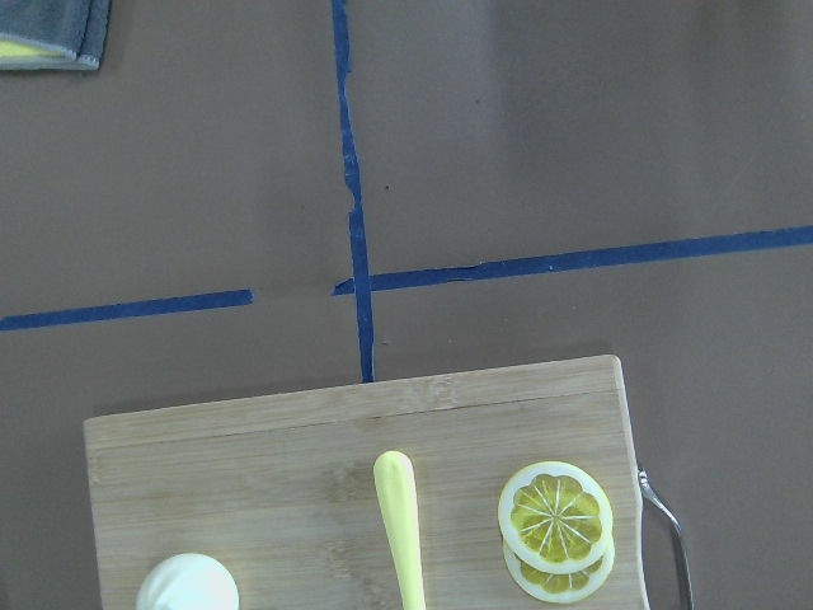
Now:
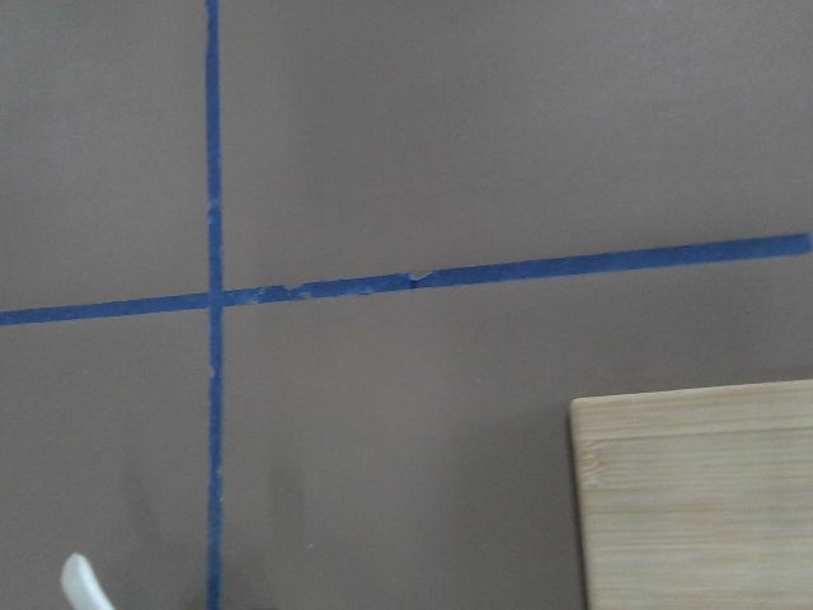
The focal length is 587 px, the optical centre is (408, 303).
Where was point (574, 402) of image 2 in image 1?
[85, 421]
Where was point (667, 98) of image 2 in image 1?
[160, 181]
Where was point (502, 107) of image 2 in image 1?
[48, 184]
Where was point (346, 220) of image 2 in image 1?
out of view
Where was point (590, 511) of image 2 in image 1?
[94, 501]
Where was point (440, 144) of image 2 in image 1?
[5, 213]
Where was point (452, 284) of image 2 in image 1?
[18, 328]
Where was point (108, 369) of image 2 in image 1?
out of view
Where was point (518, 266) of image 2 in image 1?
[63, 314]
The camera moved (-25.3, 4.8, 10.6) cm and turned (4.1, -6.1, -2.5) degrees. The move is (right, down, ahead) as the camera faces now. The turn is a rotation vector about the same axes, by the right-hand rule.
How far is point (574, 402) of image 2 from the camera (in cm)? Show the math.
In image 1: (85, 421)
Lens distortion: small
With the camera's turn undone = (85, 421) rotated by (-4.1, 6.1, 2.5) degrees = (152, 446)
Shift in x = 152 - 574 = -422 px
Pixels from centre = 152 - 408 = -256 px
Depth = (focal length * move right - pixels from centre * move ahead) / shift = (587 * (-25.3) - (-256) * 10.6) / (-422) = (-14851.1 - (-2713.6)) / (-422) = -12137.5 / (-422) = 28.8 cm
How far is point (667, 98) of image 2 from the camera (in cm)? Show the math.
In image 1: (160, 181)
Lens distortion: small
With the camera's turn undone = (160, 181) rotated by (-4.1, 6.1, 2.5) degrees = (238, 219)
Shift in x = 238 - 667 = -429 px
Pixels from centre = 238 - 408 = -170 px
Depth = (focal length * move right - pixels from centre * move ahead) / shift = (587 * (-25.3) - (-170) * 10.6) / (-429) = (-14851.1 - (-1802)) / (-429) = -13049.1 / (-429) = 30.4 cm
